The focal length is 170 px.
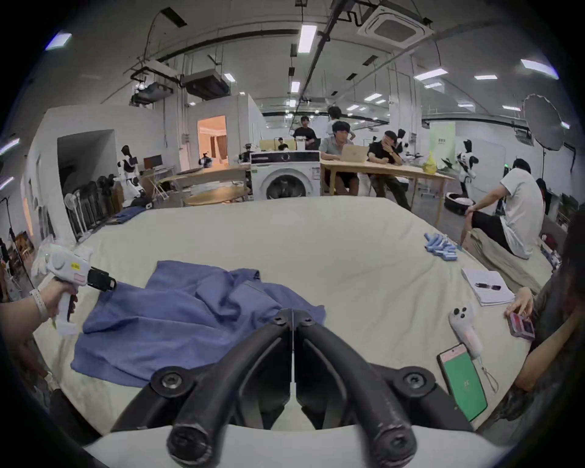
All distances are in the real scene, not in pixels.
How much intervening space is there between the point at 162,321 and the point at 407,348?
0.461 metres

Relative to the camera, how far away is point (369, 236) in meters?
0.573

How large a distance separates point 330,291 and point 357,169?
4.408ft

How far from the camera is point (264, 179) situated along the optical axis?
1.403m

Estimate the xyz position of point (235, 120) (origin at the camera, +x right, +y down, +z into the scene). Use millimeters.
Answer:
(-1993, -3985, 4999)

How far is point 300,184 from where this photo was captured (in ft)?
4.805

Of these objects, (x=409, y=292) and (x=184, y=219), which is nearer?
(x=409, y=292)

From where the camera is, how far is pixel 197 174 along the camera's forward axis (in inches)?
53.55

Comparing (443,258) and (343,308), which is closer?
(343,308)

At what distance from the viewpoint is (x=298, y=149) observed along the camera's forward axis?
139.2cm

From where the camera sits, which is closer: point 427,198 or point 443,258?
point 443,258

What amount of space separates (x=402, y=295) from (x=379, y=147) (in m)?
2.302

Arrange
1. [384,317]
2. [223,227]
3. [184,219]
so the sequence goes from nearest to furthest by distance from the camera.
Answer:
1. [384,317]
2. [223,227]
3. [184,219]

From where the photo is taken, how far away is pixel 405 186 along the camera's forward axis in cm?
349.2

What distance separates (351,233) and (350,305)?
1.087 feet

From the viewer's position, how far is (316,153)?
1330mm

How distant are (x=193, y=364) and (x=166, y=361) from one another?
0.182 ft

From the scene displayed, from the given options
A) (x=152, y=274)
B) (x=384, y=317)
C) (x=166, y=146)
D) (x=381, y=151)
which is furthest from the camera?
(x=166, y=146)

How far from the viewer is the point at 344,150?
1606 millimetres

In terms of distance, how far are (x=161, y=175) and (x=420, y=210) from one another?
6.555 meters

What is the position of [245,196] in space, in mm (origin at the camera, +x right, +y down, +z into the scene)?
(-490, -397, 1725)

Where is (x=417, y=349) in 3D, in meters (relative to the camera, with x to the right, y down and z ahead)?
(0.218, 0.200, 0.206)

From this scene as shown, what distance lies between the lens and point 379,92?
4748 millimetres
